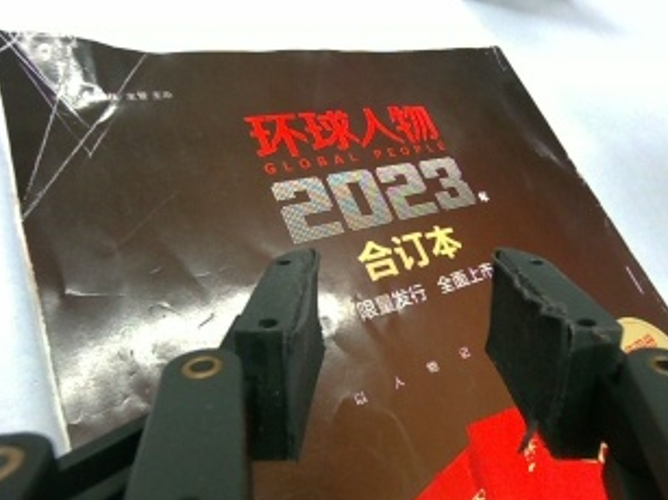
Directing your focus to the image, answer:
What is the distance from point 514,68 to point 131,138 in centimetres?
19.5

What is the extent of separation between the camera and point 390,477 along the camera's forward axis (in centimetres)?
12.3

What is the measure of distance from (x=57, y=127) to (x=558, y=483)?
0.180 meters

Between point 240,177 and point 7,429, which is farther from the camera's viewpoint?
point 240,177

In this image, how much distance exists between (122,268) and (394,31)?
0.555ft

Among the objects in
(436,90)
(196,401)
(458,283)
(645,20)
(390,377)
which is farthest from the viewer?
(645,20)

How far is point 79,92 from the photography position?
14.6cm

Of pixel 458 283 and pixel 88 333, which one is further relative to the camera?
pixel 458 283

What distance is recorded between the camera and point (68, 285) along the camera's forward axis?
0.396ft

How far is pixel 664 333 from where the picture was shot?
18.1 cm

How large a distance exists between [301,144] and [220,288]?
62mm

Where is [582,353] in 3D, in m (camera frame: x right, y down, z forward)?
(0.038, 0.016, 0.069)

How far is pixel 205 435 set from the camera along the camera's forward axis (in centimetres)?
5.6

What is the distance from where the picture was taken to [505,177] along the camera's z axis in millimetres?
194

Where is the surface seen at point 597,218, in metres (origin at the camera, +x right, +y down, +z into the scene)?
(0.117, -0.014, 0.201)

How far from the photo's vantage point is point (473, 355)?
0.149 metres

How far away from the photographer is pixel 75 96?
145mm

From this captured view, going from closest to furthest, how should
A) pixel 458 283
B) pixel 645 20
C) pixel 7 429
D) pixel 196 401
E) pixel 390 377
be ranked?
1. pixel 196 401
2. pixel 7 429
3. pixel 390 377
4. pixel 458 283
5. pixel 645 20

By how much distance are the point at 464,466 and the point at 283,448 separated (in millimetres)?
79

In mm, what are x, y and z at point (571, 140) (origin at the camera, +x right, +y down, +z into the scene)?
(120, -56, 230)

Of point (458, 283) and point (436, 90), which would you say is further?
point (436, 90)

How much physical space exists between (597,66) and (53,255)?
30.1 cm

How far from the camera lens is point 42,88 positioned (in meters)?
0.142
